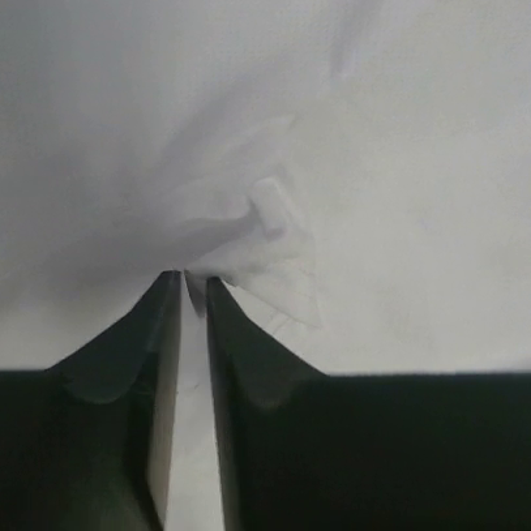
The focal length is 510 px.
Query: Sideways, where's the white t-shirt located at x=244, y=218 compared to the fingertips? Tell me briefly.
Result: 1.6 centimetres right.
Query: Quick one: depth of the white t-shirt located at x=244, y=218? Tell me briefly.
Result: Estimated at 15.6 centimetres.
